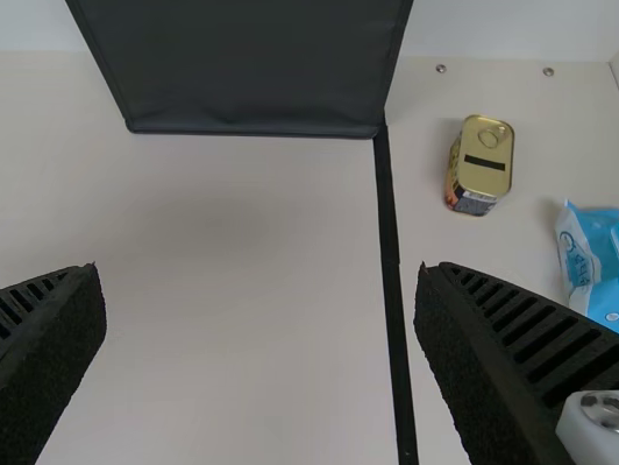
Work out how far point (x=191, y=55) is from the camera's viewpoint.
[A] 21.6 centimeters
[B] 10.6 centimeters
[C] 5.2 centimeters
[D] 43.8 centimeters
Answer:
[D]
Distance from point (x=77, y=53) to point (x=255, y=51)?
[A] 42.4 centimeters
[B] 20.7 centimeters
[C] 29.6 centimeters
[D] 60.7 centimeters
Answer:
[C]
How far does the camera sit from point (x=77, y=53)?
[A] 58.4 centimeters
[B] 120.4 centimeters
Answer:
[A]
Quick one: depth of point (x=255, y=51)?
[A] 30.5 centimeters
[B] 43.6 centimeters
[C] 21.4 centimeters
Answer:
[B]
Can you estimate how far point (x=585, y=182) is from point (x=578, y=147)?
[A] 3.2 centimeters
[B] 5.0 centimeters
Answer:
[B]
